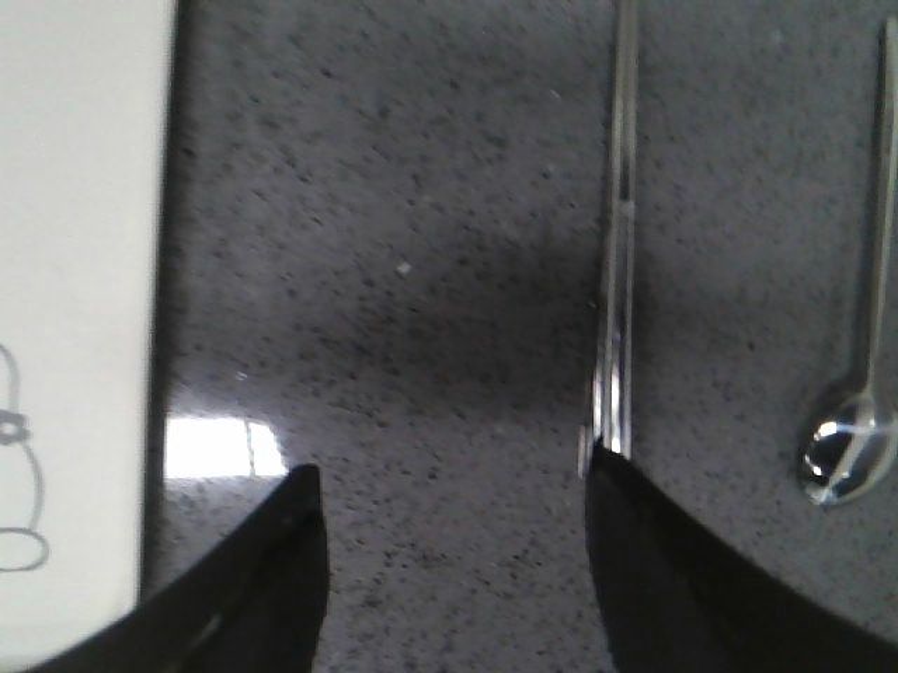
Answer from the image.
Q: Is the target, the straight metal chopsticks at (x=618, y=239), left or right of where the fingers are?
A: right
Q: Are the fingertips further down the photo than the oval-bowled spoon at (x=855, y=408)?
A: yes
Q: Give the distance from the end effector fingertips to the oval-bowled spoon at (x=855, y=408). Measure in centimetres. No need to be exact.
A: 20
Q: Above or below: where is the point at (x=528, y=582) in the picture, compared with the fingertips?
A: below
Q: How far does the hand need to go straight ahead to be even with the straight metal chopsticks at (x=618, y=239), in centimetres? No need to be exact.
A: 14
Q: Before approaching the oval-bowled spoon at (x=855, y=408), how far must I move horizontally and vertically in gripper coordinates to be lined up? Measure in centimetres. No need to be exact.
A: right: 15, then down: 5
